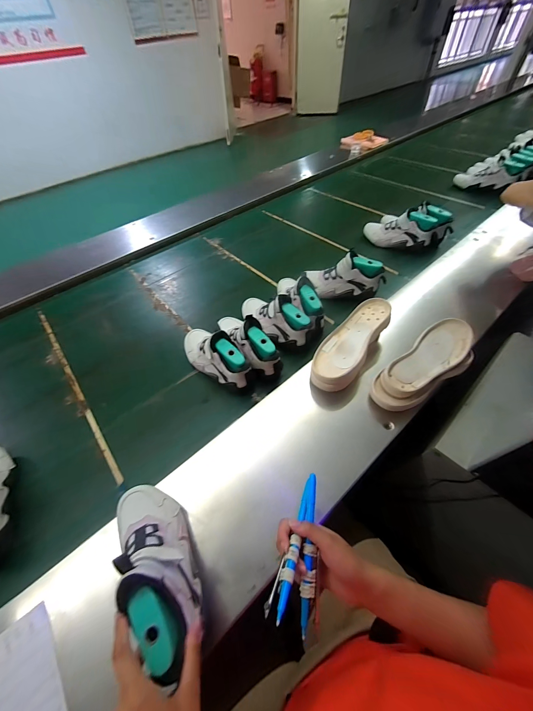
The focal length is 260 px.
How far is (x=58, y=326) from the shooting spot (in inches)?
30.66

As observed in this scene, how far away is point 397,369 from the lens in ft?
1.75

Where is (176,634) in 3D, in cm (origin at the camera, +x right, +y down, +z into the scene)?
(-9.9, 30.7, 28.9)

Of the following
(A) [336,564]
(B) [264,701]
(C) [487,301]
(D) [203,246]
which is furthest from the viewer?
(D) [203,246]

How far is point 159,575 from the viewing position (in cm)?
31.4

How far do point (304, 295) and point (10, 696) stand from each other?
30.58 inches

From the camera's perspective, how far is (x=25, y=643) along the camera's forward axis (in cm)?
35.9

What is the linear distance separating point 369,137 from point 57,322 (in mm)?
1709

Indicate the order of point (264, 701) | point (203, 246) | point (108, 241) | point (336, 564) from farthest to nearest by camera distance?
1. point (108, 241)
2. point (203, 246)
3. point (264, 701)
4. point (336, 564)

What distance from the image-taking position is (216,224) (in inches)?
41.79

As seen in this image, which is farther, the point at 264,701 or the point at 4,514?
the point at 4,514

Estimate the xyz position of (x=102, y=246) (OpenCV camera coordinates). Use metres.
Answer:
(-0.690, -0.456, 1.107)

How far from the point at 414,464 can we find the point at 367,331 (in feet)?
1.33

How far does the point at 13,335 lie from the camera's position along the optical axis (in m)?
0.78

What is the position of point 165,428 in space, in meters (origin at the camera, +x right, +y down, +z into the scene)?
(-0.222, 0.161, 0.577)

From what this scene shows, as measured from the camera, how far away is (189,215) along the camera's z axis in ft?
3.88

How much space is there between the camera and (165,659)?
0.886ft

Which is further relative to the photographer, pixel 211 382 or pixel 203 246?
pixel 203 246

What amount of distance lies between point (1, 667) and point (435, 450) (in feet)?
2.46

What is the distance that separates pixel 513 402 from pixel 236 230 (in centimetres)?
100.6

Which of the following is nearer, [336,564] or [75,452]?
[336,564]

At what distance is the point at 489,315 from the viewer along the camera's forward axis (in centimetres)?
82.0

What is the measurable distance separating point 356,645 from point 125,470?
18.35 inches
